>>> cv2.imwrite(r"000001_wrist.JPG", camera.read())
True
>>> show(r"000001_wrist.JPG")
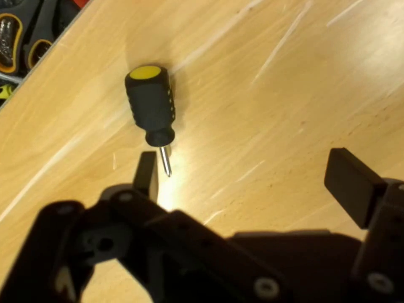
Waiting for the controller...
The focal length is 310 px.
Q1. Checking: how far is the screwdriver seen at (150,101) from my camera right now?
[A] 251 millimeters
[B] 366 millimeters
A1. A

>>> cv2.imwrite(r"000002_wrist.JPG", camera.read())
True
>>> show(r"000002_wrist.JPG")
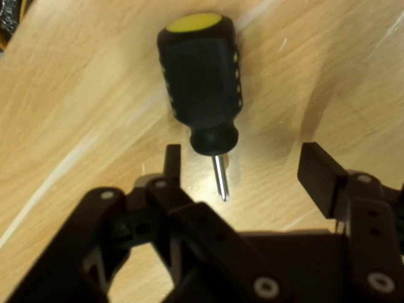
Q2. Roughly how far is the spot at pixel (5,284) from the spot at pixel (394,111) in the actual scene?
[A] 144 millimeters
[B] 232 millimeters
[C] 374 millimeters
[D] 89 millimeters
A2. C

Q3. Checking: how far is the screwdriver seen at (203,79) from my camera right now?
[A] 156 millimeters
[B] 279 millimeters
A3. A

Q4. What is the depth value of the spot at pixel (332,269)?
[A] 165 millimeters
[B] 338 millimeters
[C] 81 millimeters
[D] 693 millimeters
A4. C

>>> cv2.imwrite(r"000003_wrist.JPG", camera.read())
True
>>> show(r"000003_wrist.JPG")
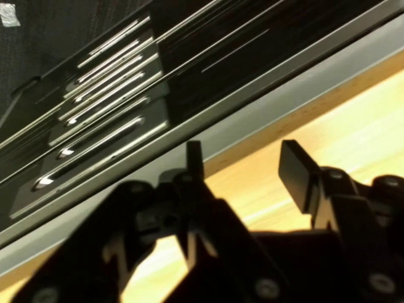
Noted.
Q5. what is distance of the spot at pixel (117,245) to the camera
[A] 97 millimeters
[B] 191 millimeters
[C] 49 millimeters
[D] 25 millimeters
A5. A

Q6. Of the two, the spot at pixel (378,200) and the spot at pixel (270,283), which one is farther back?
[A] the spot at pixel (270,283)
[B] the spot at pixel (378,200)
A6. B

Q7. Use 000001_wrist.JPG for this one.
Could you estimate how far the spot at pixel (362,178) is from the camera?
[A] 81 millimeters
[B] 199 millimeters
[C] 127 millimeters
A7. C

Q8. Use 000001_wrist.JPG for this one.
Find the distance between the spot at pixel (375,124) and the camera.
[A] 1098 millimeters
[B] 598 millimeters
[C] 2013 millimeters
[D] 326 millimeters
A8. D

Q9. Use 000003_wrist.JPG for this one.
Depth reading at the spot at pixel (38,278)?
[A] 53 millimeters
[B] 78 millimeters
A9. B

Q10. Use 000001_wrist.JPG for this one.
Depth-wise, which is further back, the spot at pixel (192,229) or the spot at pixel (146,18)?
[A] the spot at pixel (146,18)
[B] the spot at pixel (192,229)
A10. A

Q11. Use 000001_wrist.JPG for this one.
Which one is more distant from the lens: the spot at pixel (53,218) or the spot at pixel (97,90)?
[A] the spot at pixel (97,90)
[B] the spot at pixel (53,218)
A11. A

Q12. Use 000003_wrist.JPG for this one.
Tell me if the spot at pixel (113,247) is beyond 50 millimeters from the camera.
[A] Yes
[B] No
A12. A

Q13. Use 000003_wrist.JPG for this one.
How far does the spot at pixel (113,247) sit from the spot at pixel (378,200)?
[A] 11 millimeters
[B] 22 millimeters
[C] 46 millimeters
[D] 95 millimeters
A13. D

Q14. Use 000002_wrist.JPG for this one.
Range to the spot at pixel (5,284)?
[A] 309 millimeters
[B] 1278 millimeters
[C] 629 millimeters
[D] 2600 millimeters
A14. A

